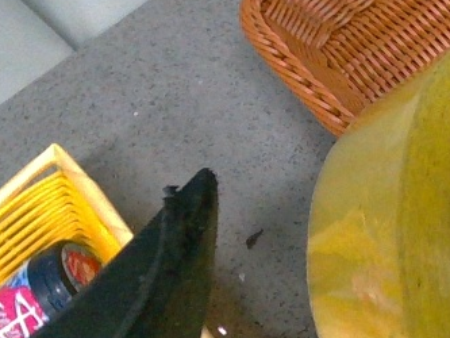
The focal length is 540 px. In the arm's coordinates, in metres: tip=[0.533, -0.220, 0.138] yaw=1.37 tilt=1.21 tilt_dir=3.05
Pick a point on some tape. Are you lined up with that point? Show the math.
Tape: at (403, 302)
Where the gripper would land, going straight down: (347, 188)
Offset right in the picture: about 0.009 m
Offset up in the picture: about -0.023 m
Picture right, in the arm's axes = (cos(yaw), sin(yaw)) = (cos(1.37), sin(1.37)) = (0.199, 0.980)
Picture up, in the arm's axes = (-sin(yaw), cos(yaw)) = (-0.980, 0.199)
Move = offset right * picture right + offset up * picture up = 0.009 * (0.199, 0.980) + (-0.023) * (-0.980, 0.199) = (0.024, 0.004) m
Target = tip + move = (0.533, -0.220) + (0.024, 0.004) = (0.557, -0.216) m
Distance to move = sqrt(0.024^2 + 0.004^2) = 0.024 m
Lined up (within 0.02 m)? 0.024 >= 0.02, so no
